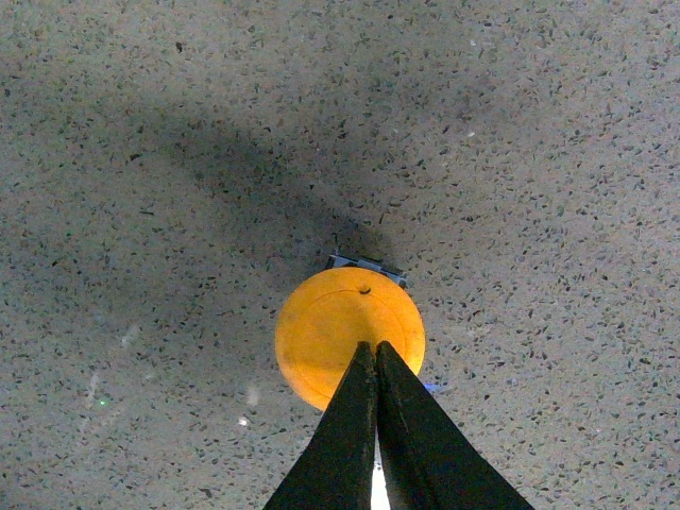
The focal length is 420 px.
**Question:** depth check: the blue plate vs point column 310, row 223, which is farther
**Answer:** Not in this picture

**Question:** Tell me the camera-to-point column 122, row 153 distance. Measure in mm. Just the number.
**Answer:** 173

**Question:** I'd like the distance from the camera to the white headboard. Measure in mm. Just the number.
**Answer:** Not in this picture

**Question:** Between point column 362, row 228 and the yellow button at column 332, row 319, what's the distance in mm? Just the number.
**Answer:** 77

